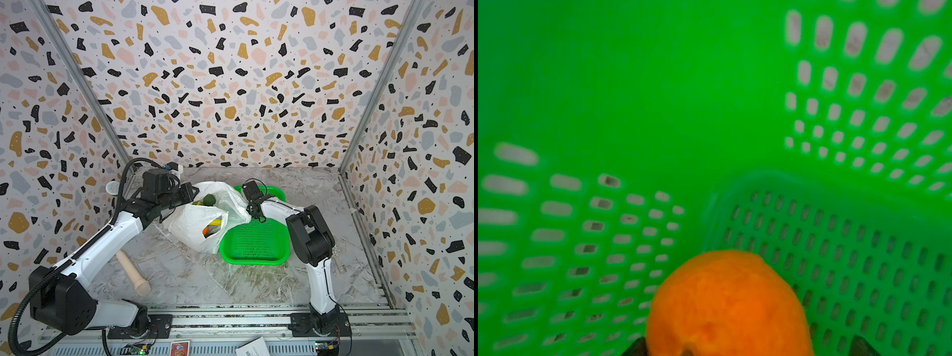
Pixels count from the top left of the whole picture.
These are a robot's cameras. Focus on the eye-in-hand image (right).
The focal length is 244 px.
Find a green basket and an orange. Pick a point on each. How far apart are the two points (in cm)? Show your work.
Green basket: at (933, 108), depth ≈ 7.2 cm
Orange: at (730, 342), depth ≈ 8.0 cm
Offset in the image plane ≈ 9.2 cm
Depth offset = 8.0 - 7.2 = 0.8 cm
Total distance = √(offset in the image plane² + depth offset²) = √(9.2² + 0.8²) = 9.2 cm
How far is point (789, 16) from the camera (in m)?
0.06
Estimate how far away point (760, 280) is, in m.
0.09
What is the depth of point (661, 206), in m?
0.10
